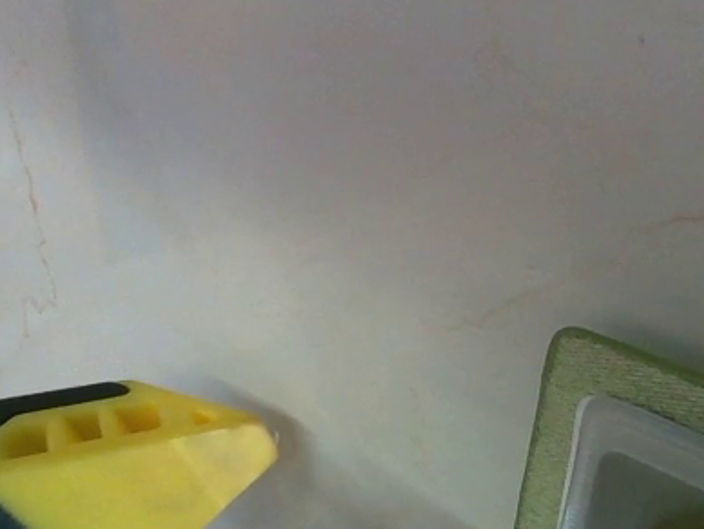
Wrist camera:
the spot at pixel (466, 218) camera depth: 121 millimeters.
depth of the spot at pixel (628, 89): 94 millimeters.
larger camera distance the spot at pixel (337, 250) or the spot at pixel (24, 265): The spot at pixel (24, 265).
